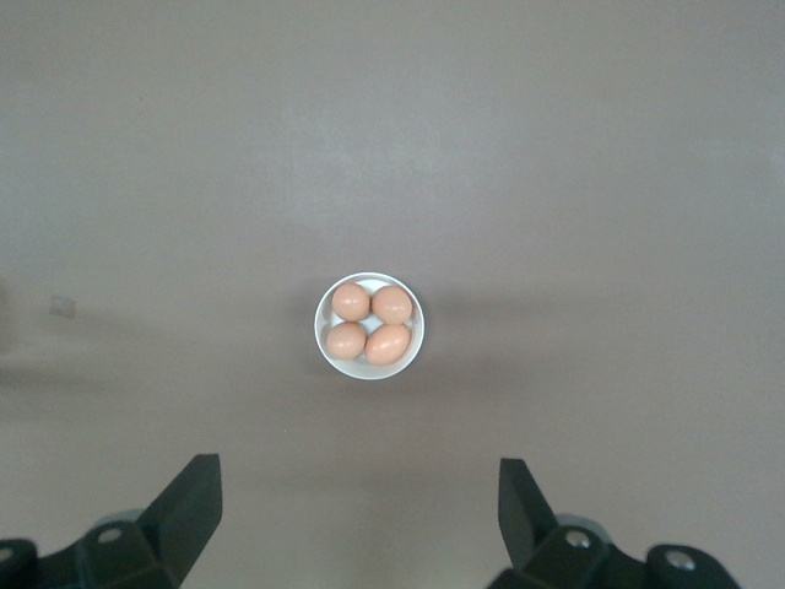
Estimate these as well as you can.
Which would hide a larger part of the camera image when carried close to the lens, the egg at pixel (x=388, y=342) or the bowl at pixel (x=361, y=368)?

the bowl

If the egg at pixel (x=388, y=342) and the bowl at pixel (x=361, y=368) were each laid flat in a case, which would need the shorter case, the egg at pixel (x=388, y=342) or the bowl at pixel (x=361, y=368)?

the egg

